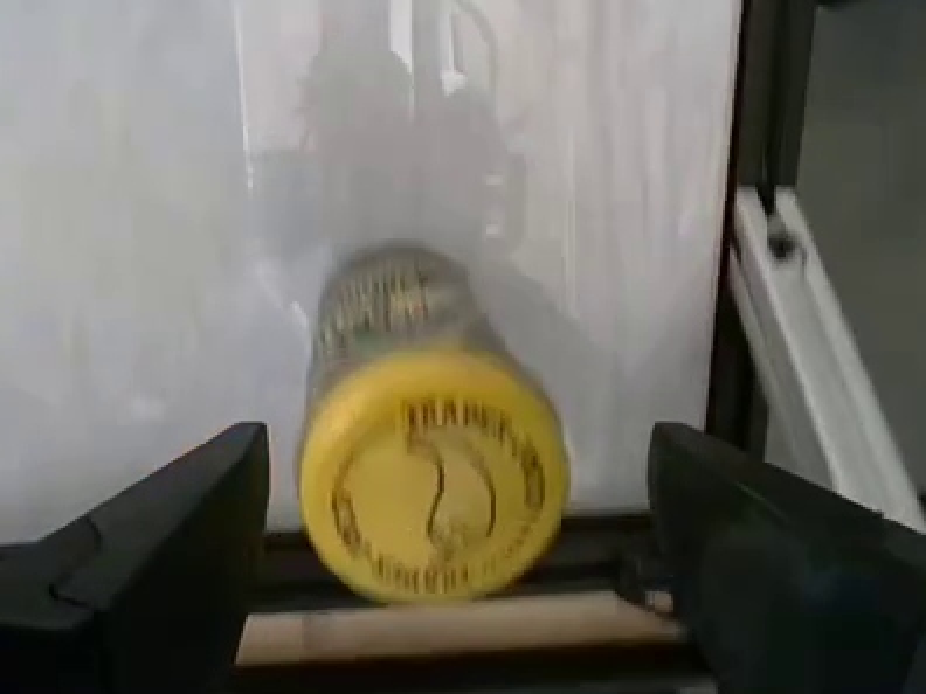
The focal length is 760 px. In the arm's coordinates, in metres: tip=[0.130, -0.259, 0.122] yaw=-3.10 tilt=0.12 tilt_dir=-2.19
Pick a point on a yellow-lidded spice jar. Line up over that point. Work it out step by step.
Yellow-lidded spice jar: pixel (429, 463)
Spot straight below the gripper: (452, 416)
Error right in the image ≈ -0.004 m
Error up in the image ≈ -0.009 m
Image right, in the arm's axes = (cos(yaw), sin(yaw)) = (cos(-3.10), sin(-3.10)) = (-0.999, -0.042)
Image up, in the arm's axes = (-sin(yaw), cos(yaw)) = (0.042, -0.999)
Move = error right × image right + error up × image up = -0.004 × (-0.999, -0.042) + (-0.009) × (0.042, -0.999) = (0.004, 0.009) m
Target = tip + move = (0.130, -0.259) + (0.004, 0.009) = (0.134, -0.250) m
Length of the move = √(0.004² + 0.009²) = 0.010 m
Lined up before the move (within 0.02 m)? 0.010 < 0.02, so yes
